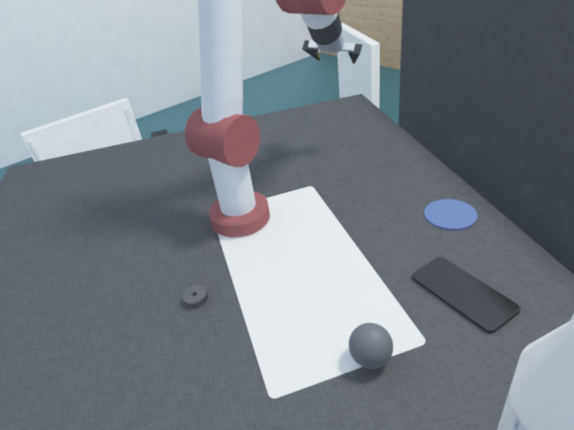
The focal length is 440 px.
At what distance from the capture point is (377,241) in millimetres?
762

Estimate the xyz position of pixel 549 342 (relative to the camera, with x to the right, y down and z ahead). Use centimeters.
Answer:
(18.9, 9.2, 31.3)

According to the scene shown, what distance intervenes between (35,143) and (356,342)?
1.575 m

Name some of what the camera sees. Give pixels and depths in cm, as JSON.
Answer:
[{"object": "coaster", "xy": [450, 214], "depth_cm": 79.1}, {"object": "phone", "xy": [466, 294], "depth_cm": 63.0}, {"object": "ball", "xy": [371, 345], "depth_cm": 52.9}]

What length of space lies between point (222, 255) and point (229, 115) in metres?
0.245

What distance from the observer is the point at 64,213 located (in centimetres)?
96.0

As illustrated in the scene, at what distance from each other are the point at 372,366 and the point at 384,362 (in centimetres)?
1.6

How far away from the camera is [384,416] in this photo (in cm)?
50.8

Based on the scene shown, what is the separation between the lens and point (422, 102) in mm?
1239

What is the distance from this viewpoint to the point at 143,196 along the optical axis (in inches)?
38.59

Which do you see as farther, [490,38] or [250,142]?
[490,38]

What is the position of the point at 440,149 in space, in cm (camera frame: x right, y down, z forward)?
(42.3, -18.1, 120.3)

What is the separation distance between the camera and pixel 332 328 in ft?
2.033

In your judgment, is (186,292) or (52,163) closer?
(186,292)

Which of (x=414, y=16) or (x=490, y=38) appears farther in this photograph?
(x=414, y=16)

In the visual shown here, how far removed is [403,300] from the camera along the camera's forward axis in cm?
64.6

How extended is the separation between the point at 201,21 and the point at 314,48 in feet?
1.059

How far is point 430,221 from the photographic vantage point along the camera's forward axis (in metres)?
0.783
